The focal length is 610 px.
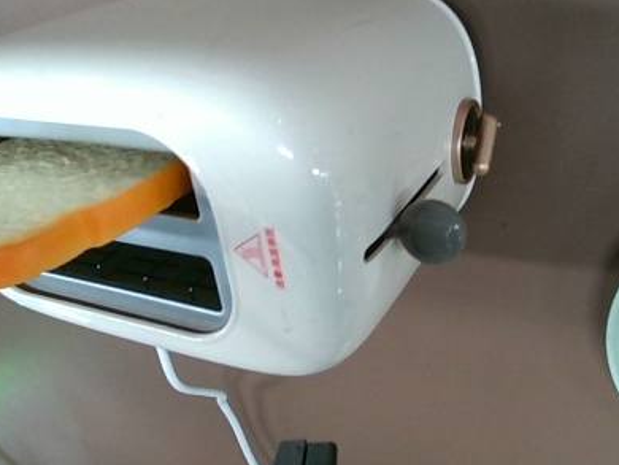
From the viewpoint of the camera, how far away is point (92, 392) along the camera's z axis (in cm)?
66.4

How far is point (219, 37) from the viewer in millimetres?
218

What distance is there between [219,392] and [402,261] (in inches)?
12.86

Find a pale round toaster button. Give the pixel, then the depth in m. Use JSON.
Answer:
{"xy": [472, 142], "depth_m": 0.274}

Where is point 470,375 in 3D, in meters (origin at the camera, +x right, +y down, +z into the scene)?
(0.108, 0.096, 0.401)

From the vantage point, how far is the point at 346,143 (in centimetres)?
19.6

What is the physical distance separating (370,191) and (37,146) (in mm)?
151

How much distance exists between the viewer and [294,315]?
21.4cm

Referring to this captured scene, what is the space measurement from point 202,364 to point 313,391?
0.112 m

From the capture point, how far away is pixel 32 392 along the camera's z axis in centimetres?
73.5

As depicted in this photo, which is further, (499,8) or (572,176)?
(572,176)

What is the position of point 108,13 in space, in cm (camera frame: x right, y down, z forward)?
(-8.8, -9.7, 27.9)

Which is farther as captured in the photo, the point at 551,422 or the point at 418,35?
the point at 551,422

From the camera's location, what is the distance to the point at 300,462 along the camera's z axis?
0.450 feet

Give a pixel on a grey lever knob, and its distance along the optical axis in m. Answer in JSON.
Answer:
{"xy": [437, 232], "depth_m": 0.206}

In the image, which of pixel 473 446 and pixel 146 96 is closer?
pixel 146 96

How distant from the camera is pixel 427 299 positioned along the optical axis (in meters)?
0.388

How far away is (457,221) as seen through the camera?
8.11 inches

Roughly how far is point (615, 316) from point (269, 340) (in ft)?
0.622
